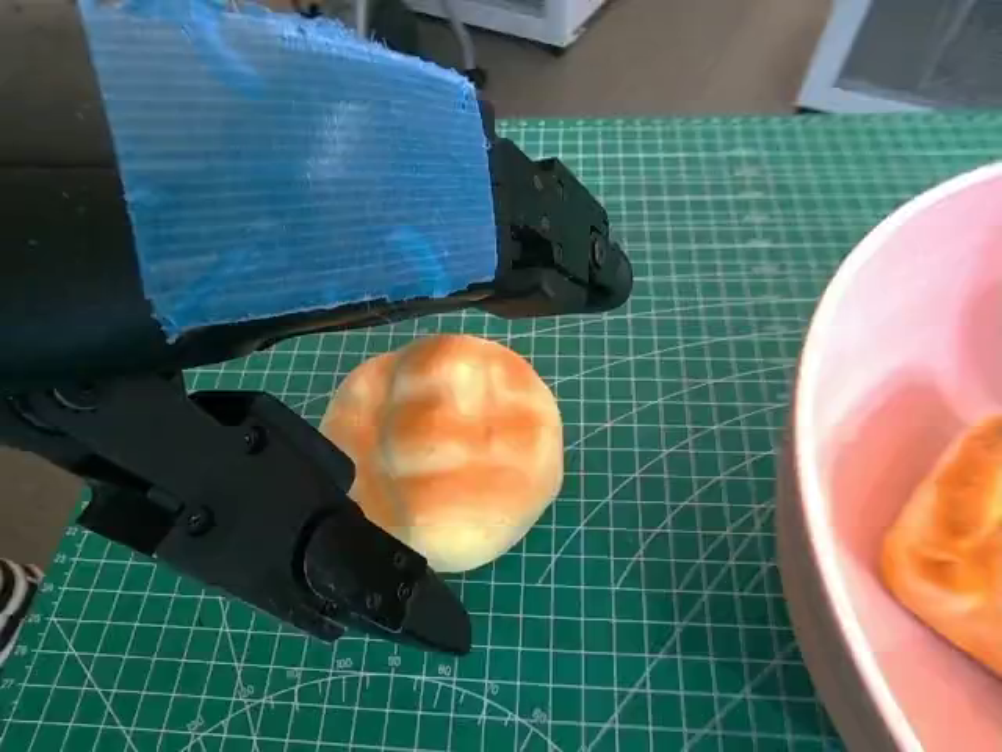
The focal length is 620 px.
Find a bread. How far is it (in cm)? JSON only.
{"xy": [446, 423], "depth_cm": 17.4}
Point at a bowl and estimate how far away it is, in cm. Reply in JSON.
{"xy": [899, 368], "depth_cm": 17.9}
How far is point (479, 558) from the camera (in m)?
0.184
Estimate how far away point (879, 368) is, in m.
0.175
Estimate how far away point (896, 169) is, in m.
0.281
